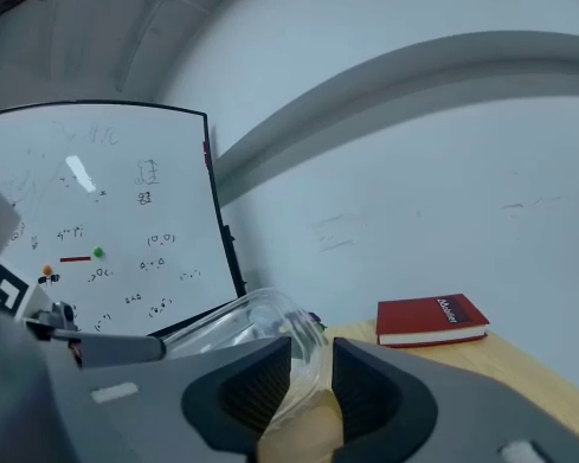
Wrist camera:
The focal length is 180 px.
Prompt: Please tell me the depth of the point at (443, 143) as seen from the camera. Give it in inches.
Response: ~15.8 in

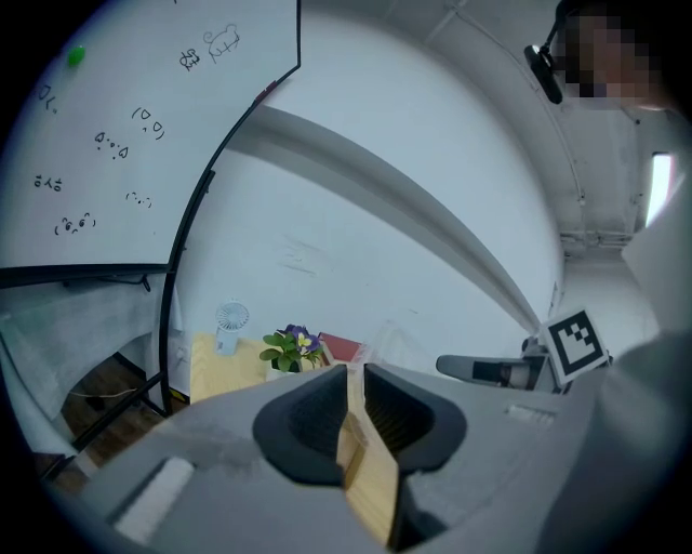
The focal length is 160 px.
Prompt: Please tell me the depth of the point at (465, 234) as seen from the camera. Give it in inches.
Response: ~29.0 in

